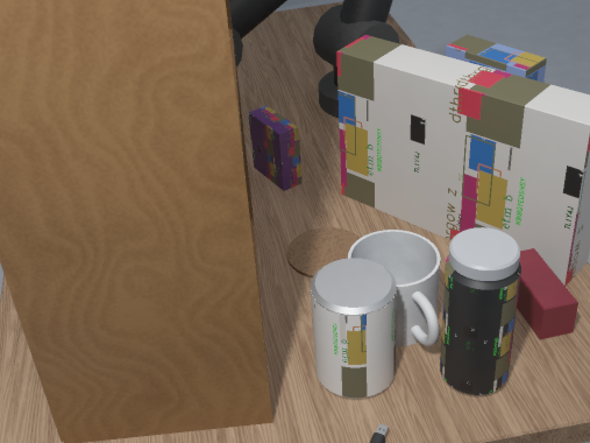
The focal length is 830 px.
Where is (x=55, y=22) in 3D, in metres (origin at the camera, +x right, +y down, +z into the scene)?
(-0.149, -0.123, 0.507)

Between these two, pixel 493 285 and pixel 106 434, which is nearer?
pixel 493 285

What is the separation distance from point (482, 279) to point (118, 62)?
335mm

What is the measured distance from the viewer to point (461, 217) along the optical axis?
2.982 feet

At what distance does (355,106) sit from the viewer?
933 mm

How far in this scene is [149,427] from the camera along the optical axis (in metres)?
0.73

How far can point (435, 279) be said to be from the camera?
0.79m

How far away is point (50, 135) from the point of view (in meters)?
0.55

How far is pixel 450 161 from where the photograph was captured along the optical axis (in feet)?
2.89

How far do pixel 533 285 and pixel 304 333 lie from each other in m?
0.23

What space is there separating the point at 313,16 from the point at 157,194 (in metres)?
0.96

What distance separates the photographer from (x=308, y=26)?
1.45 meters

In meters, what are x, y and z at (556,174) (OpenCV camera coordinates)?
(0.248, -0.045, 0.800)

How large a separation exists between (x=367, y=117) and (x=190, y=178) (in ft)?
1.27

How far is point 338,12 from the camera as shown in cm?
114.6

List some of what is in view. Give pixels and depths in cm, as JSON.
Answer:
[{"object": "coaster", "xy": [319, 248], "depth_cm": 93.3}, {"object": "box", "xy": [276, 147], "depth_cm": 100.7}, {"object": "plug", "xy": [377, 442], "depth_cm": 70.3}, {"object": "block", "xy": [545, 297], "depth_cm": 79.4}]
